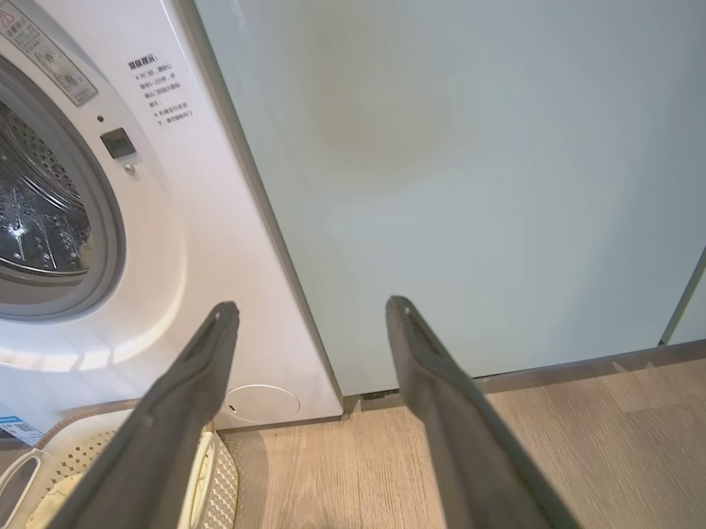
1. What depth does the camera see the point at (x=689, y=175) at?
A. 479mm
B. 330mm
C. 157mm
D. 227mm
B
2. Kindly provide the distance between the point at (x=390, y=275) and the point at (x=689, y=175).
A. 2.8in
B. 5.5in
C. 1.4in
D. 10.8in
D
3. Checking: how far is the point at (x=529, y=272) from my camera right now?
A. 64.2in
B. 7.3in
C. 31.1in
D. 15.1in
D
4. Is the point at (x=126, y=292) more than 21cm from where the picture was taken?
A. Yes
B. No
A
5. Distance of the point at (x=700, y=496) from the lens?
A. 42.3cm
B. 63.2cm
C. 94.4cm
A
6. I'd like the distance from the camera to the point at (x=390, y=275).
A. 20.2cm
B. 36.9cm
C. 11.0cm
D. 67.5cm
B
